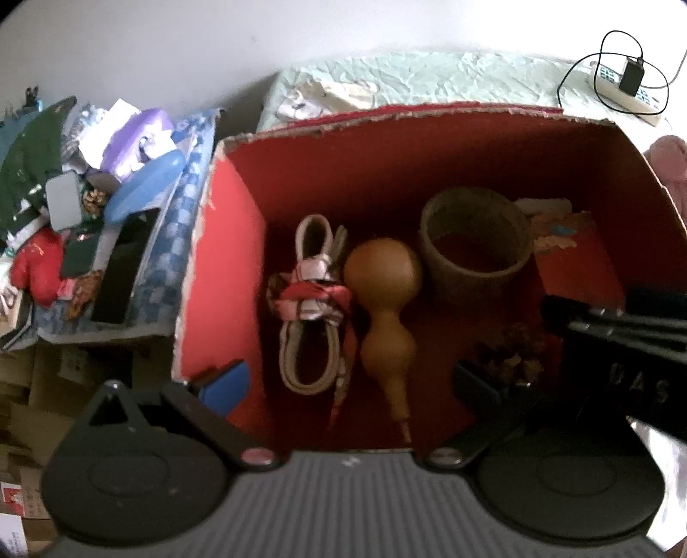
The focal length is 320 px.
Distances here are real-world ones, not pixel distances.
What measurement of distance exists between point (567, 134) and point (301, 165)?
0.196 metres

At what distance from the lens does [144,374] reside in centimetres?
67.2

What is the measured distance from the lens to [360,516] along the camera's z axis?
1.71 inches

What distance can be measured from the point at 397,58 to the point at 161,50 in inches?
17.50

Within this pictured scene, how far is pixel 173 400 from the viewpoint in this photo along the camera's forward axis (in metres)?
0.077

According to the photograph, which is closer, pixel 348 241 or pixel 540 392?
pixel 540 392

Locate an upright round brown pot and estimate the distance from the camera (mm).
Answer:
[474,240], 266 mm

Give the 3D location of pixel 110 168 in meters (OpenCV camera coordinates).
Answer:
(-0.367, -0.176, 0.353)

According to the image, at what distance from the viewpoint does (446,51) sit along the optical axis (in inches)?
17.96

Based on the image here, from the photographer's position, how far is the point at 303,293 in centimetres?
20.2

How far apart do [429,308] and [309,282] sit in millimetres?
98

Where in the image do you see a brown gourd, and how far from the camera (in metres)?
(384, 300), 0.213 metres

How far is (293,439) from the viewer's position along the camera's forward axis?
21.2cm

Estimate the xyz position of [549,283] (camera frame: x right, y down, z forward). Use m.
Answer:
(0.140, -0.001, 0.199)

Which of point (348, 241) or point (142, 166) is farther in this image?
point (142, 166)

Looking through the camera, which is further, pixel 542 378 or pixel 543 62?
pixel 543 62

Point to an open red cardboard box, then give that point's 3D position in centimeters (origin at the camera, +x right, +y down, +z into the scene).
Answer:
[223, 266], at (-7.5, -1.1, 17.4)

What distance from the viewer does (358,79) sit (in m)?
0.425

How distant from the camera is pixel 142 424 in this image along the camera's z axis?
6.2 centimetres

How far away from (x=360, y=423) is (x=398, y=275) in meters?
0.108
